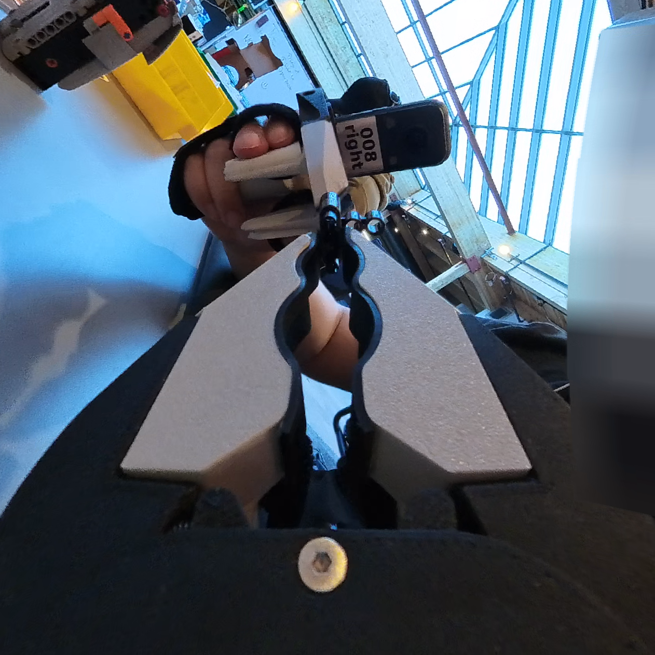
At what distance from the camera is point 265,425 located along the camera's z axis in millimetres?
74

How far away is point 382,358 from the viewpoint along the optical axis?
8.5cm

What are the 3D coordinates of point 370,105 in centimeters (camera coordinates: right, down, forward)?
(3.5, -18.1, 31.3)

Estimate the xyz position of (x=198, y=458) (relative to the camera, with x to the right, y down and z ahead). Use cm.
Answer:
(-2.0, 2.0, 7.0)

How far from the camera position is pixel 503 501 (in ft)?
0.209

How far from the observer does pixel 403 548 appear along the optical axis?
56 mm

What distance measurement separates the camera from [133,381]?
0.083m

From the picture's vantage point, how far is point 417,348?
8.7cm

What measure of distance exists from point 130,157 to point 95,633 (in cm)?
42.9

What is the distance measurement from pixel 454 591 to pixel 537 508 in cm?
1.9

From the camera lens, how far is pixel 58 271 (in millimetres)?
204

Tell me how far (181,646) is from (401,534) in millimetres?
27

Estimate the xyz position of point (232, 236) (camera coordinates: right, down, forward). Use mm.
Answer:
(-70, -70, 306)

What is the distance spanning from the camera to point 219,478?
0.225 feet

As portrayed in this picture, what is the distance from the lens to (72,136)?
0.300 meters
